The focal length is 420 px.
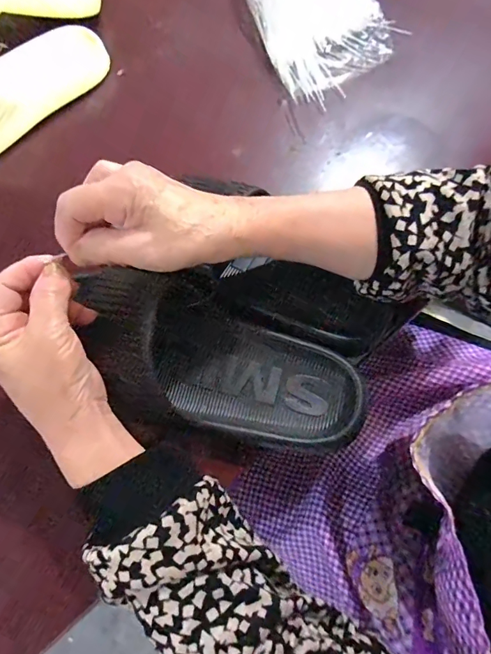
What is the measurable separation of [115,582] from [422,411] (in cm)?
40.5

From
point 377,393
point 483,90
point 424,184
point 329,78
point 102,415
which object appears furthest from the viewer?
point 483,90

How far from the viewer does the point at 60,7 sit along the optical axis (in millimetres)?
458

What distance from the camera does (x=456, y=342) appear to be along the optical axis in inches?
22.10

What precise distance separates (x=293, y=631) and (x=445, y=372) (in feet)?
1.171

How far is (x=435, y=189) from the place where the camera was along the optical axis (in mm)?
304

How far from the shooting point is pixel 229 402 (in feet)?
1.074

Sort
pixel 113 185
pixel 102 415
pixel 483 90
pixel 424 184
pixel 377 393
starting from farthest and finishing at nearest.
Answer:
pixel 483 90
pixel 377 393
pixel 424 184
pixel 102 415
pixel 113 185

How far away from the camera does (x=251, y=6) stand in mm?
470

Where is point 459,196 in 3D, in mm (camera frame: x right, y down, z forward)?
(145, -90, 299)

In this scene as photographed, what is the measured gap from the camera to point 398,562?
1.404ft

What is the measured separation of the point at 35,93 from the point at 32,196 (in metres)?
0.109

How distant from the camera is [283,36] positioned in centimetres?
45.6

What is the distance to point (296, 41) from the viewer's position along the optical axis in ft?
1.489

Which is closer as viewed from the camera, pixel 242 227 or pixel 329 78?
pixel 242 227

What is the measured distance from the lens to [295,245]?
30.4cm

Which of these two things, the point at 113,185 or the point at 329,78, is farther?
the point at 329,78

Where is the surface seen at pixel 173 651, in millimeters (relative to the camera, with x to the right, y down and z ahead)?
(-43, 191, 244)

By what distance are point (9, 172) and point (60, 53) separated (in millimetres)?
141

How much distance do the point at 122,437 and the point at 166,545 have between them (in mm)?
75

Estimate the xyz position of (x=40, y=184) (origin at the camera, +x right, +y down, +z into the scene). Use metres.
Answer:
(-0.243, -0.167, 0.471)

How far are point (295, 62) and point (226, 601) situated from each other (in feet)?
1.622

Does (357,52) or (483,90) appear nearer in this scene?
(357,52)
